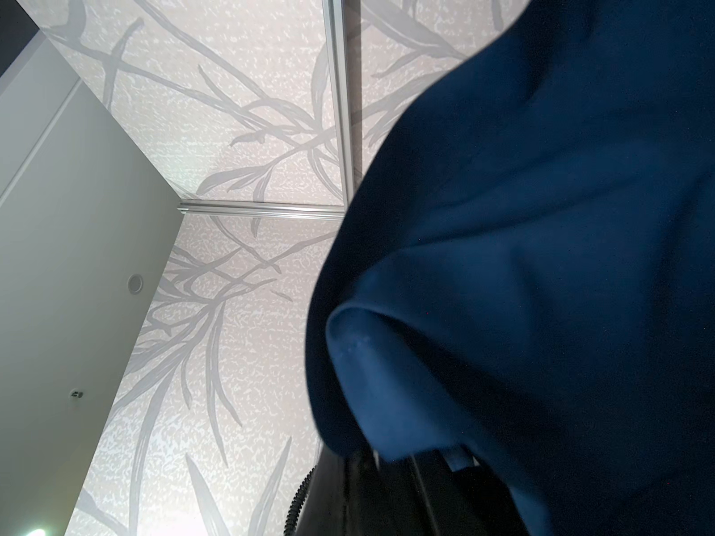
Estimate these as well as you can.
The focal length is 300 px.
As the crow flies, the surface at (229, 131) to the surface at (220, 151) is 7.8 cm.
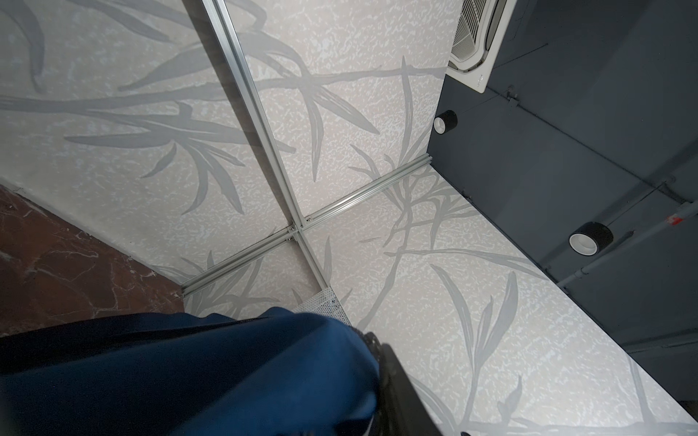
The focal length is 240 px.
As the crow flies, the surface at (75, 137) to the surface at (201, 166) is 18.9 cm.
